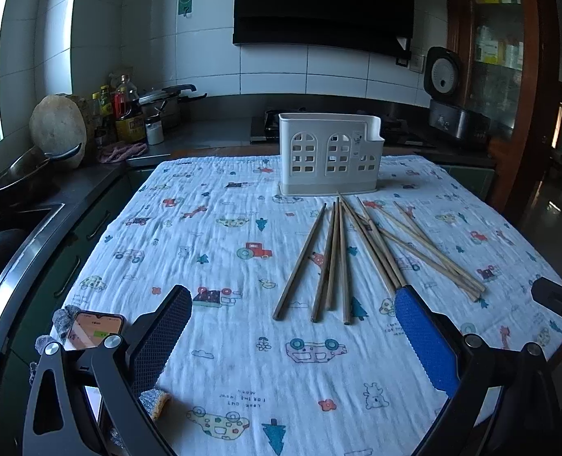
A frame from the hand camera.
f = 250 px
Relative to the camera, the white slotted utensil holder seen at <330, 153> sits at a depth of 416 millimeters.
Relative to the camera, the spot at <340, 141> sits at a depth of 404 millimeters.
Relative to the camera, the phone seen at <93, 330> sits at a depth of 198 millimeters.
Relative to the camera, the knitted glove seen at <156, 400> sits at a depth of 155 millimeters.
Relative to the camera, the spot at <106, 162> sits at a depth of 685 millimeters.
